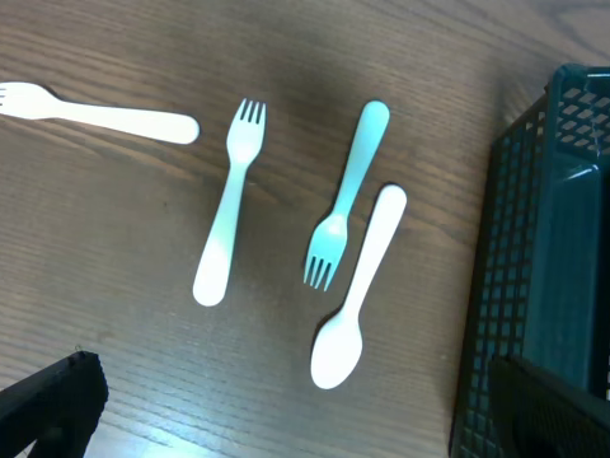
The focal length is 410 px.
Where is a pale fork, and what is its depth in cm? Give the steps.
Location: (244, 139)
Edge pixels: (206, 306), (253, 101)
Apparent span = sqrt((253 - 206)^2 + (306 - 101)^2) = 210 px
Real span: about 16.1 cm
Distance = focal length * real span / apparent span = 410 * 16.1 / 210 = 31.4 cm
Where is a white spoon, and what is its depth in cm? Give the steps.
Location: (337, 344)
Edge pixels: (325, 388), (386, 186)
Apparent span = sqrt((386 - 325)^2 + (388 - 186)^2) = 211 px
Real span: about 15.7 cm
Distance = focal length * real span / apparent span = 410 * 15.7 / 211 = 30.5 cm
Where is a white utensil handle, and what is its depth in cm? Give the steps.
Location: (392, 202)
Edge pixels: (349, 314), (397, 186)
Apparent span = sqrt((397 - 349)^2 + (314 - 186)^2) = 137 px
Real span: about 10.6 cm
Distance = focal length * real span / apparent span = 410 * 10.6 / 137 = 31.7 cm
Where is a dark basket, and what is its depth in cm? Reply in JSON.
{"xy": [583, 294], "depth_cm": 32.8}
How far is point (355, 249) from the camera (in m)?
0.314
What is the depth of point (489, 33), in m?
0.370
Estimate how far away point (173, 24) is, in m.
0.330
